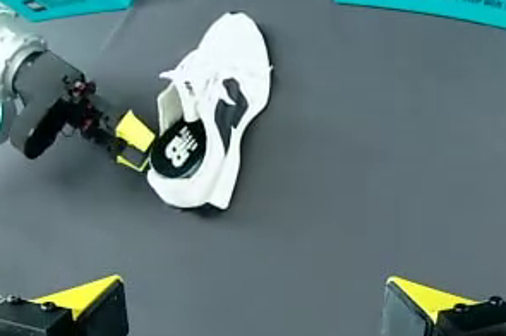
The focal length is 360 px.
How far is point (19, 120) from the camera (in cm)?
33.3
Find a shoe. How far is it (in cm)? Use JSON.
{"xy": [220, 83], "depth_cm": 44.6}
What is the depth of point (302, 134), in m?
0.482
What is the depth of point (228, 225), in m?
0.486
